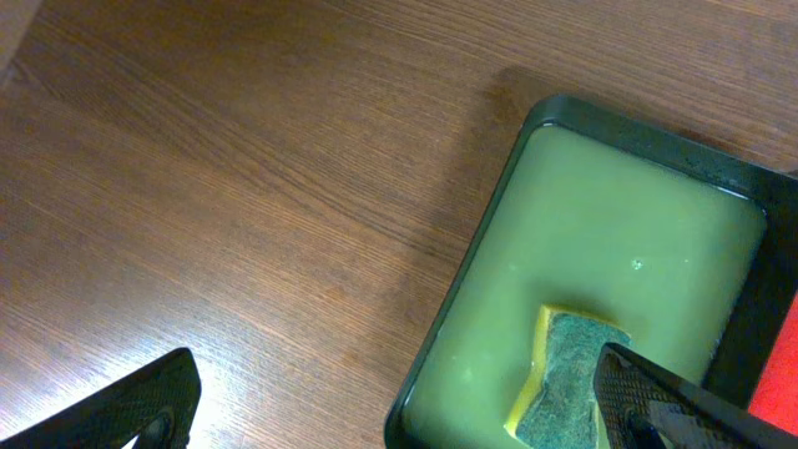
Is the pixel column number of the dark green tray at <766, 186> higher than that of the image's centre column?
Yes
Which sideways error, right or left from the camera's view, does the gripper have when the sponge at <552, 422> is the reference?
Left
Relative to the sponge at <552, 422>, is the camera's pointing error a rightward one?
No
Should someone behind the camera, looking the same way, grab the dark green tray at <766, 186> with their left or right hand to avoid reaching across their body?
Right
